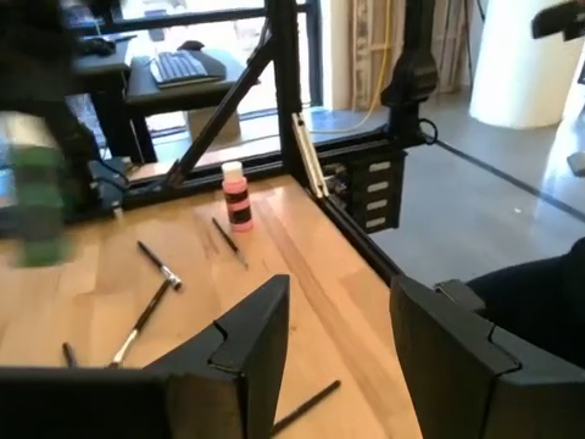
depth at pixel x=440, y=410 (centimetres)	7.5
pixel x=445, y=372 depth value (centimetres)	7.3
distance from camera to pixel x=299, y=94 (centimetres)	65.6
pixel x=139, y=135 depth estimate (centimetres)	112.3
